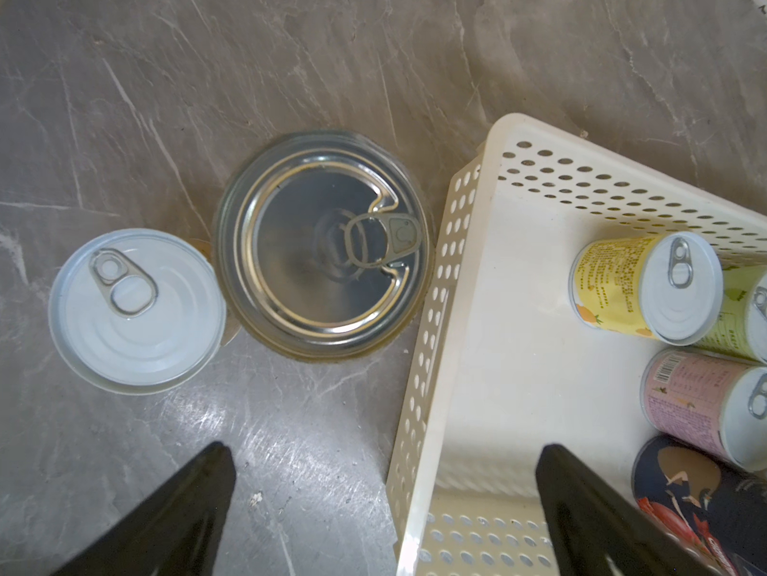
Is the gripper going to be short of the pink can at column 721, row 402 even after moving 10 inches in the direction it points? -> no
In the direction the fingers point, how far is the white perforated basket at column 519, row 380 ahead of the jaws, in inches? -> roughly 5.6 inches
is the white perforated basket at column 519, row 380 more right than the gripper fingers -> yes
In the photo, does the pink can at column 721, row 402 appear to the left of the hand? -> no
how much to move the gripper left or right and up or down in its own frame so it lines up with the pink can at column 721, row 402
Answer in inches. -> right by 10.3 inches, down by 4.0 inches
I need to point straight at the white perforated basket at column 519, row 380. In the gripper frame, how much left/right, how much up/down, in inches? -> right by 4.6 inches, down by 4.2 inches
